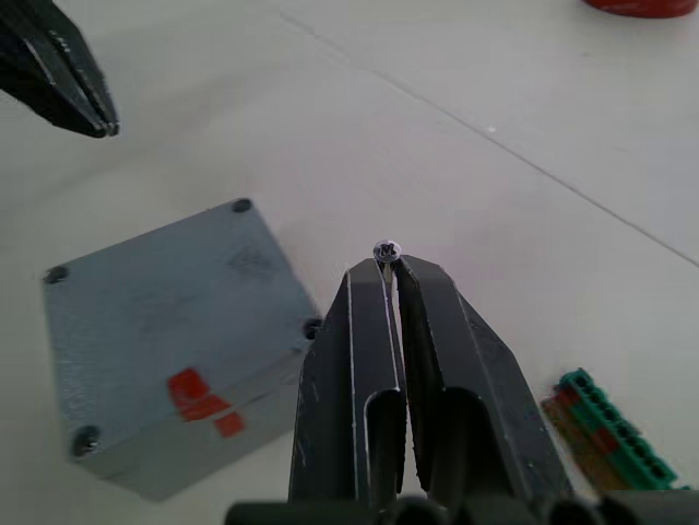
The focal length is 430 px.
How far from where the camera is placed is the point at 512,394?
0.200 ft

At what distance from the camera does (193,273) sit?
0.489 feet

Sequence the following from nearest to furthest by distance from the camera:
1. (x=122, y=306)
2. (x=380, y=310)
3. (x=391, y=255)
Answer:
(x=380, y=310) < (x=391, y=255) < (x=122, y=306)

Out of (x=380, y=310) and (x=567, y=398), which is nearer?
(x=380, y=310)

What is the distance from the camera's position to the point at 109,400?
0.122 metres

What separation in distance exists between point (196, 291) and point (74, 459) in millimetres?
57

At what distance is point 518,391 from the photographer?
62 mm

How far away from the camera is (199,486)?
161 mm

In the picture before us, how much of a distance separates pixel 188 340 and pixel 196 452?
4.0cm

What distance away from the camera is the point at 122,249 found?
0.155 metres

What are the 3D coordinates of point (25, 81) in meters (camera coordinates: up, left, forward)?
(0.054, 0.098, 0.129)

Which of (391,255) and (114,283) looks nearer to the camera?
(391,255)

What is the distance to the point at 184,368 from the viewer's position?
0.128 metres

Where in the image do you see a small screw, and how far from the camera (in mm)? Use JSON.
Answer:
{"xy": [384, 251], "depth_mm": 105}

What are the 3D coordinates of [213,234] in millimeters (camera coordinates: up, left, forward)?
(9, 51, 160)

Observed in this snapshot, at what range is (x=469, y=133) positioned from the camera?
29.5 centimetres

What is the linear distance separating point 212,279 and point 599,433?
0.488 ft
